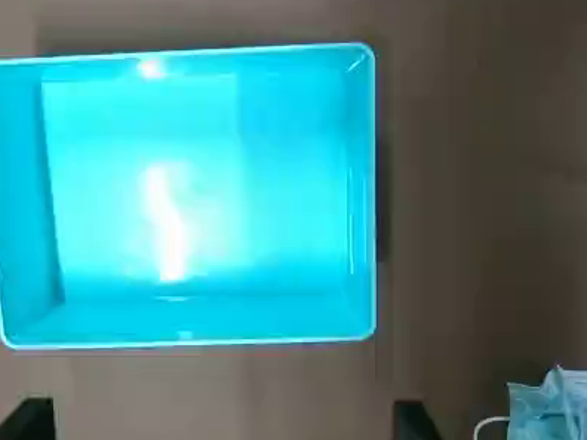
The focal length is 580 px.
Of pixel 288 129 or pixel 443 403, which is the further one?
pixel 443 403

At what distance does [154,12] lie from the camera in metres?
0.534

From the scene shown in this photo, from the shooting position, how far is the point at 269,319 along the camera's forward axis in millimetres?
527

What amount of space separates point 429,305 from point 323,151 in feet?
0.620

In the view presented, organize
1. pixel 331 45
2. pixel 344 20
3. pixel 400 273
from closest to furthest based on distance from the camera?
1. pixel 331 45
2. pixel 344 20
3. pixel 400 273

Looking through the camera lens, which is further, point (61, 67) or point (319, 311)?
point (319, 311)

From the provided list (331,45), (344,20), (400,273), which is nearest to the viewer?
(331,45)

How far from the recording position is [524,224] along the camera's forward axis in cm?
58.0

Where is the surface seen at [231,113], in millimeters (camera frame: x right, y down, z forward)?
(-60, -102, 551)

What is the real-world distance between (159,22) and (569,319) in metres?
0.501

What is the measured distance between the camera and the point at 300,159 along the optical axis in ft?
1.840

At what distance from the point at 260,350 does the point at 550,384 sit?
0.300 m

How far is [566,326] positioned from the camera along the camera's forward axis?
59.9 centimetres

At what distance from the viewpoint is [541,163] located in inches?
22.49

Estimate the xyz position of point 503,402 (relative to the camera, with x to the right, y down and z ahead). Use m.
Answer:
(0.218, 0.190, 0.610)

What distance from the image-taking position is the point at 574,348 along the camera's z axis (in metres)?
0.603

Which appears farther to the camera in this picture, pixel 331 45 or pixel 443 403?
pixel 443 403

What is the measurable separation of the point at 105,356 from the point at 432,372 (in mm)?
338

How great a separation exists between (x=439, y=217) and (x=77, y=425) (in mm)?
435

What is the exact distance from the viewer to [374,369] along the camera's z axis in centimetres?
59.8

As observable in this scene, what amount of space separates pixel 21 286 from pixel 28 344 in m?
0.057

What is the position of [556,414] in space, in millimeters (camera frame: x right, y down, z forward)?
(268, 199, 601)

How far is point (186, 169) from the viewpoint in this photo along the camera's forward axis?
55.7 centimetres
